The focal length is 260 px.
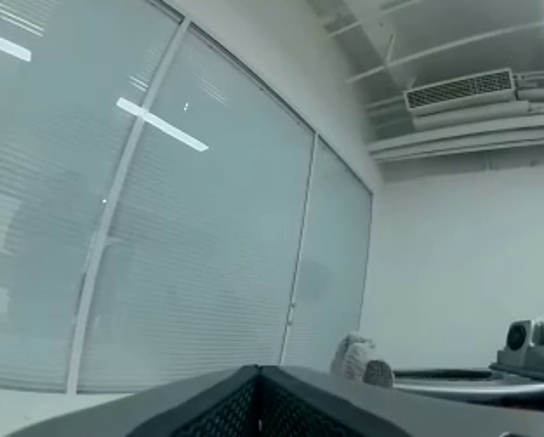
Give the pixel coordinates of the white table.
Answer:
(26,418)

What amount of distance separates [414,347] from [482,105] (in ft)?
6.66

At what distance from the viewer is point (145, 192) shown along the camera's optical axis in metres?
0.89

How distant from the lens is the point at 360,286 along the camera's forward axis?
7.110ft

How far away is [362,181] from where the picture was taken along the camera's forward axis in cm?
230.0

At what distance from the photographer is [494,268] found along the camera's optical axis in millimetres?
1801

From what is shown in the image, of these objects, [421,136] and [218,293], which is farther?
[421,136]

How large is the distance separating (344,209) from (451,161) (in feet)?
4.47

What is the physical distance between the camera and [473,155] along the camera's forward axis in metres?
2.25

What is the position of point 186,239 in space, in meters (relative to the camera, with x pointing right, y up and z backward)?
(-0.335, -0.080, -0.999)

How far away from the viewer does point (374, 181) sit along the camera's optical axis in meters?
2.51

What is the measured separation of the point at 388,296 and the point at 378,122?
180.8 centimetres

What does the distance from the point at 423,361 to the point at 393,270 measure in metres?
0.80

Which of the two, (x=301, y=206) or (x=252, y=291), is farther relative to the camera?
(x=301, y=206)

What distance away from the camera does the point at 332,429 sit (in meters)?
0.06

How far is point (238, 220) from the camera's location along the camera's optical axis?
1211mm

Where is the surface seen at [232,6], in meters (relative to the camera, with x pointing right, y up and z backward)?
(-0.207, 1.209, -1.275)

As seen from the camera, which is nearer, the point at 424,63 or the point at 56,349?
the point at 56,349
